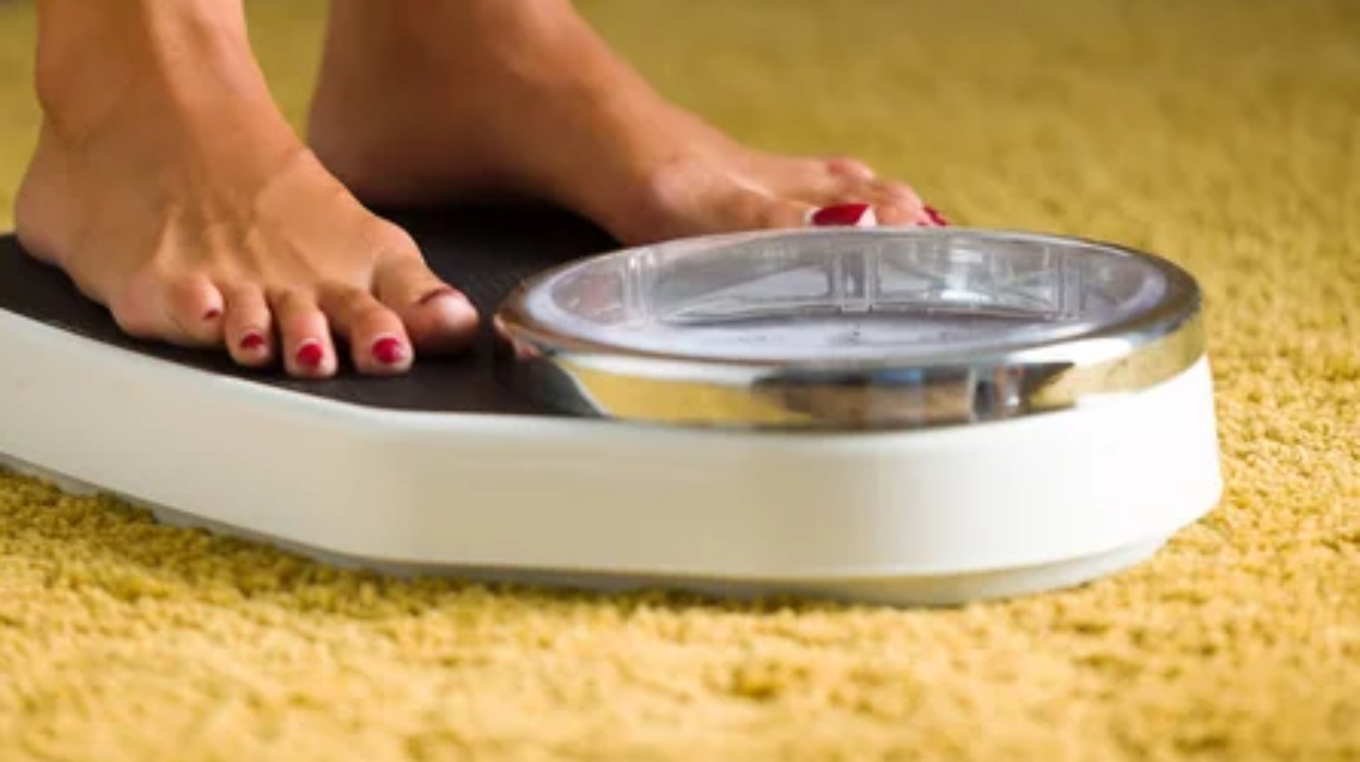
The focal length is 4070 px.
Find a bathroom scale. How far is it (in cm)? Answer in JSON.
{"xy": [626, 413], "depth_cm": 120.2}
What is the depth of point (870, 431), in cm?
118.8
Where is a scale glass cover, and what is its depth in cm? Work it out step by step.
Position in the image: (852, 327)
Opposite edges: (504, 333), (1199, 321)
Size in the image = √((1199 − 504)² + (333 − 321)²) = 695 px
Actual size ≈ 21.7 cm
Distance = focal length × actual size ÷ size in the image = 4070 × 21.7 ÷ 695 = 127.1 cm
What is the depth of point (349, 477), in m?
1.231
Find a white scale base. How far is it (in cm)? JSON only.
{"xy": [553, 467], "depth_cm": 120.7}
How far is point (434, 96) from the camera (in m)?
1.515
